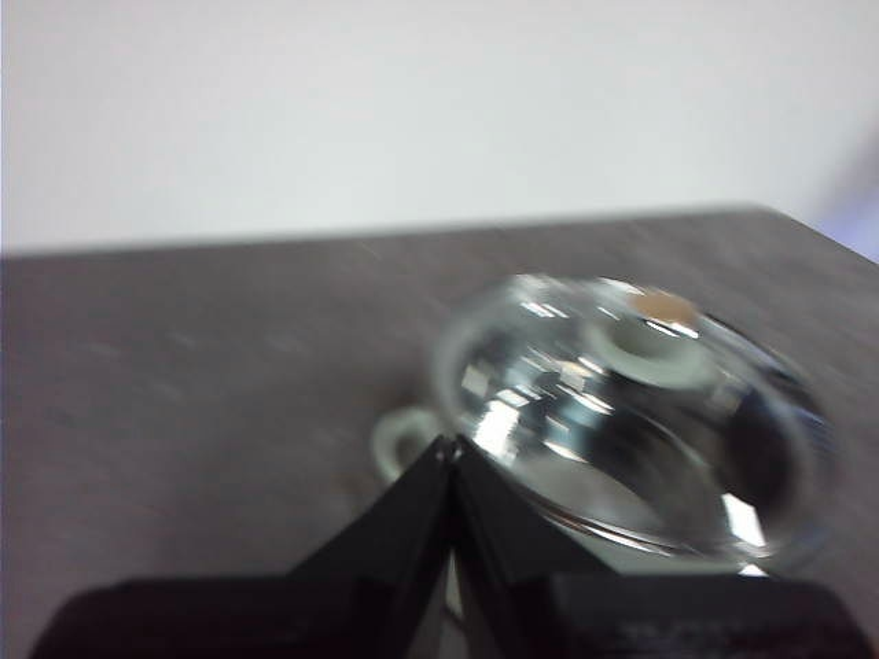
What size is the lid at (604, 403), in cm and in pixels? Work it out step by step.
Real size: about 22.5 cm
Opposite edges: (435, 349), (827, 476)
Size in the image = sqrt((827 - 435)^2 + (476 - 349)^2) = 412 px
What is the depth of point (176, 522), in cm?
40.6
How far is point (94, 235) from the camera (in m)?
0.669
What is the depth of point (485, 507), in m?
0.097
